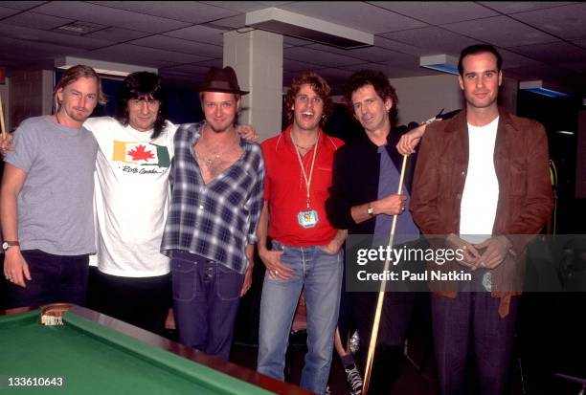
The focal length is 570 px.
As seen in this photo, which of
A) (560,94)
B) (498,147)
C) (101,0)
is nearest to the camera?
(498,147)

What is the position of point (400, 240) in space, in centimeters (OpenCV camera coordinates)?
(47, 19, 248)

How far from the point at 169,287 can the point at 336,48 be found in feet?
16.6

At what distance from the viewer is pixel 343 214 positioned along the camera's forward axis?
8.18ft

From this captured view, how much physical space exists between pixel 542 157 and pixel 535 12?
3.70 meters

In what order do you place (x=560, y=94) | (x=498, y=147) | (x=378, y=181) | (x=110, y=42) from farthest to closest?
(x=560, y=94)
(x=110, y=42)
(x=378, y=181)
(x=498, y=147)

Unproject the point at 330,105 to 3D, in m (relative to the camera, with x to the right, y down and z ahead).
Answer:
(0.18, -0.45, 2.77)

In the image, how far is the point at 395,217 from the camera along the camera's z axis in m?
2.40

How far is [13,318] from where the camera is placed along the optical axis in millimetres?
1944

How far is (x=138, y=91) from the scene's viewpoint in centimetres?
267

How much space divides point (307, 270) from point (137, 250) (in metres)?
0.78

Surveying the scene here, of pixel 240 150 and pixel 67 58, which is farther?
pixel 67 58

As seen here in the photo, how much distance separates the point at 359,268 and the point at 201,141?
0.94 metres

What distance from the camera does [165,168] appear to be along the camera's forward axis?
2.64m

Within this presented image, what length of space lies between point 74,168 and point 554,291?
3.50 metres

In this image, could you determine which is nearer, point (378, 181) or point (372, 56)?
point (378, 181)

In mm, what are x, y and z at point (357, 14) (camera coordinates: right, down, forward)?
(619, -1752, 5457)

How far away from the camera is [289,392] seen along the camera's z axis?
4.48 feet

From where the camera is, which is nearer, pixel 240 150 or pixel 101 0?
pixel 240 150

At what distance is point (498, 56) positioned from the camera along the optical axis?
2143 millimetres

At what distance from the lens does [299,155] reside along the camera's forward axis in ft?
8.84

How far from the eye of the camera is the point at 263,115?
6.36m

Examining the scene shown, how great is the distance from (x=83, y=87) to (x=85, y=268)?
83cm
